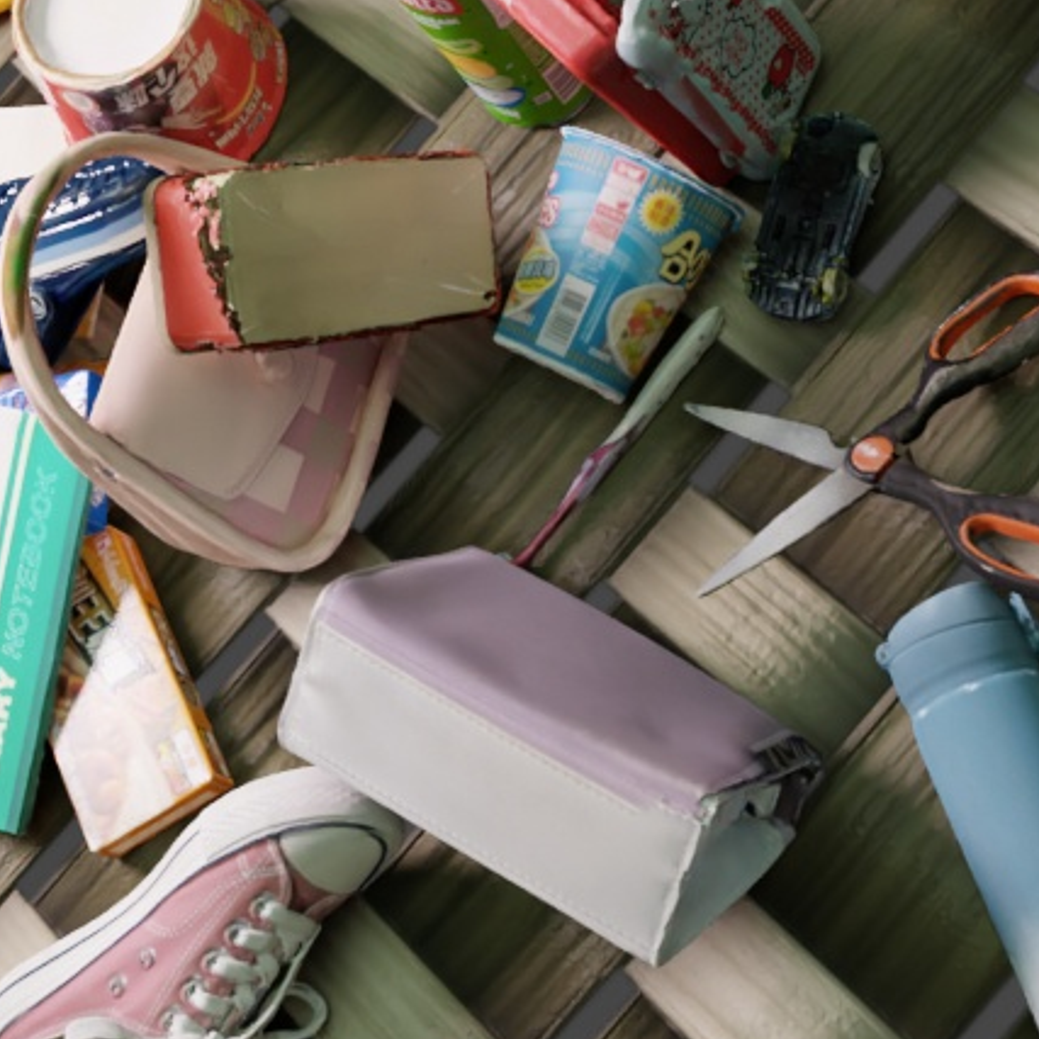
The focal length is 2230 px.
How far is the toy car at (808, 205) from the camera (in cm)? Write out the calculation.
Edges: (846, 114), (783, 319)
Real span parallel to the image plane ~ 10.3 cm
Apparent span = sqrt((846 - 783)**2 + (319 - 114)**2) = 214 px
Depth = focal length * real span / apparent span = 2230 * 10.3 / 214 = 107.3 cm
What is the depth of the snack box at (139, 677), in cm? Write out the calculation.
Edges: (81, 543), (190, 816)
Real span parallel to the image plane ~ 14.9 cm
Apparent span = sqrt((190 - 81)**2 + (816 - 543)**2) = 294 px
Depth = focal length * real span / apparent span = 2230 * 14.9 / 294 = 113.0 cm
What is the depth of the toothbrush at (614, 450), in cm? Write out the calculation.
Edges: (722, 307), (517, 565)
Real span parallel to the image plane ~ 16.0 cm
Apparent span = sqrt((722 - 517)**2 + (565 - 307)**2) = 330 px
Depth = focal length * real span / apparent span = 2230 * 16.0 / 330 = 108.1 cm
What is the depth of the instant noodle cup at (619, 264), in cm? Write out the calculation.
Edges: (664, 158), (558, 375)
Real span parallel to the image plane ~ 11.6 cm
Apparent span = sqrt((664 - 558)**2 + (375 - 158)**2) = 242 px
Depth = focal length * real span / apparent span = 2230 * 11.6 / 242 = 106.9 cm
